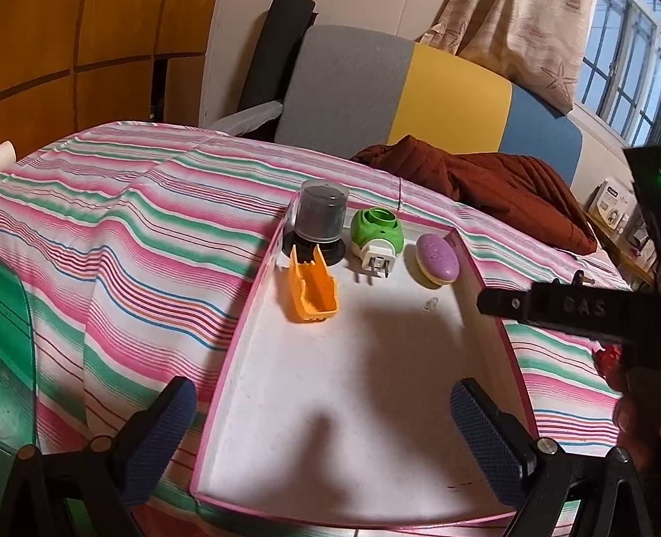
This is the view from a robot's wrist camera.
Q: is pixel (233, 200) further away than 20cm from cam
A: yep
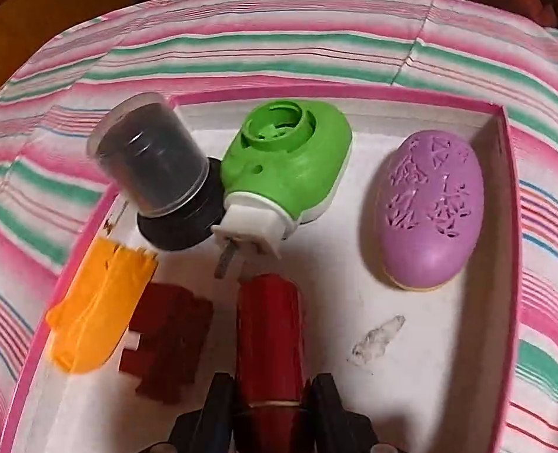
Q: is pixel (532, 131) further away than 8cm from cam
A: yep
